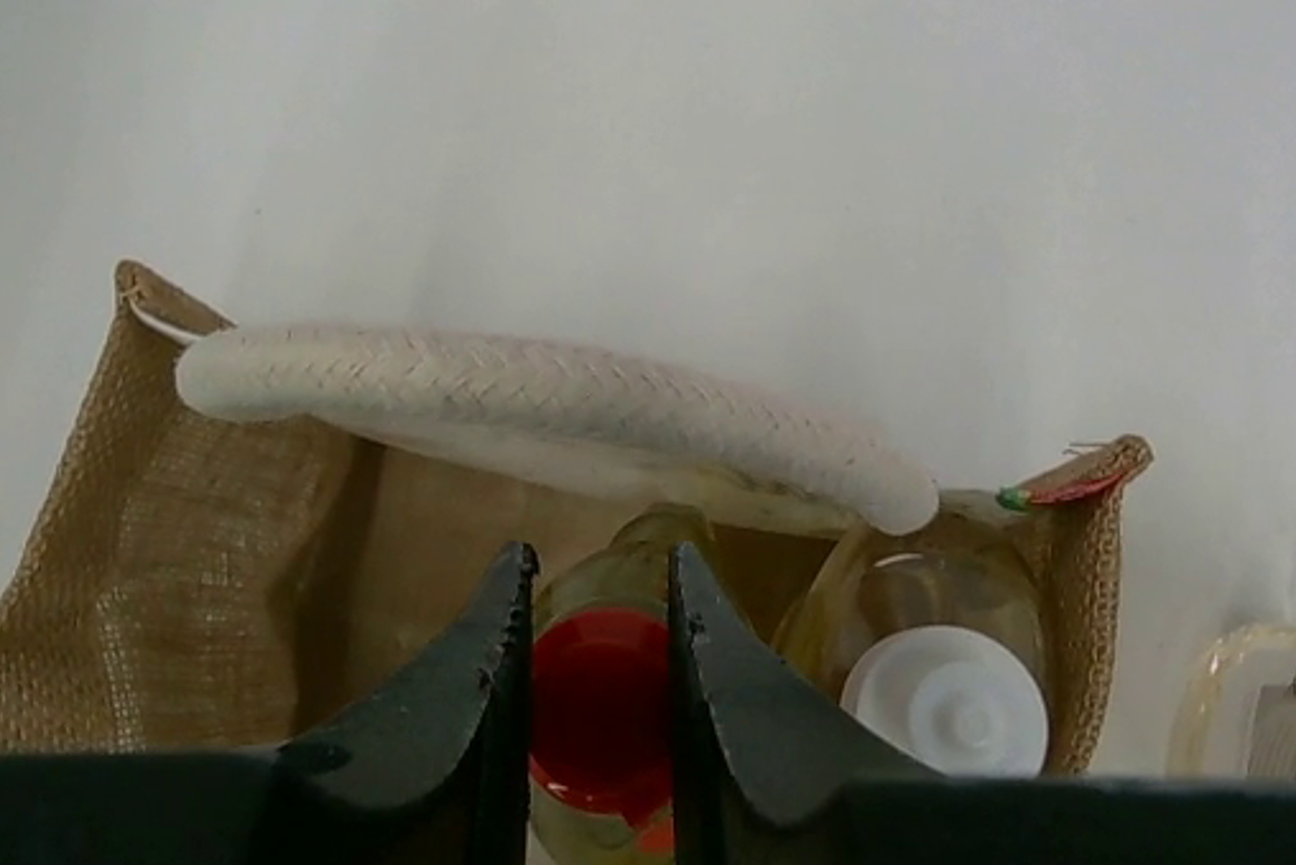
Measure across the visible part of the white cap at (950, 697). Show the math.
Real size ≈ 3.0 cm
Edge pixels: (866, 655), (1044, 744)
Size in pixels = √((1044 − 866)² + (744 − 655)²) = 199 px
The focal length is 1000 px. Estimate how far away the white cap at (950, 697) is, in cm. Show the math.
Depth = focal length × real size ÷ size in pixels = 1000 × 3.0 ÷ 199 = 15.1 cm
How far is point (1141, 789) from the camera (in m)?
0.034
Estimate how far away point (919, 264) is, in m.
0.369
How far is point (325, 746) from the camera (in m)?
0.078
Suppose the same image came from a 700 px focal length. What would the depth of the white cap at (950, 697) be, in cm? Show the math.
Depth = focal length × real size ÷ size in pixels = 700 × 3.0 ÷ 199 = 10.6 cm
